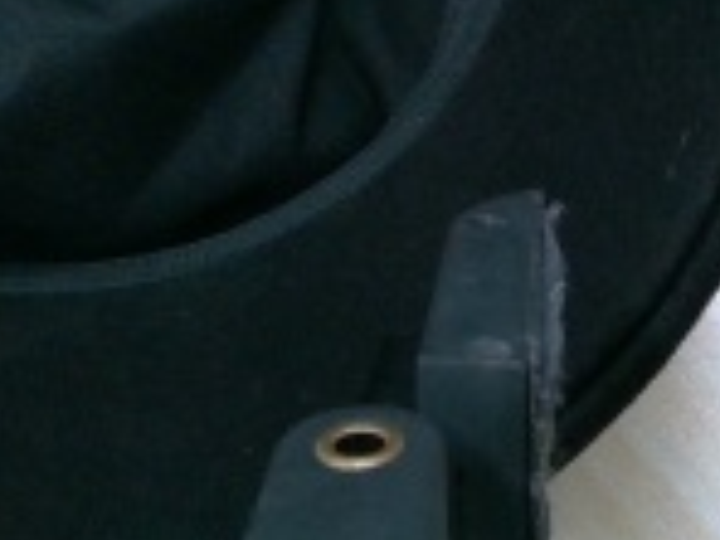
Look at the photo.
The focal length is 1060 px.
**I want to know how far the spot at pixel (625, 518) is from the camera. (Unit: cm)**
16.1 cm

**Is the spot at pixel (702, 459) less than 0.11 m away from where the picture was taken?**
no

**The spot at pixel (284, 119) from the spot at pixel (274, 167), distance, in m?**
0.009 m

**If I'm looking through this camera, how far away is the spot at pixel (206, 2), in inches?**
7.3 in

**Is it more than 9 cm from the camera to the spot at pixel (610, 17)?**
yes

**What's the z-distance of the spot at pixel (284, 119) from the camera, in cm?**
18.4 cm

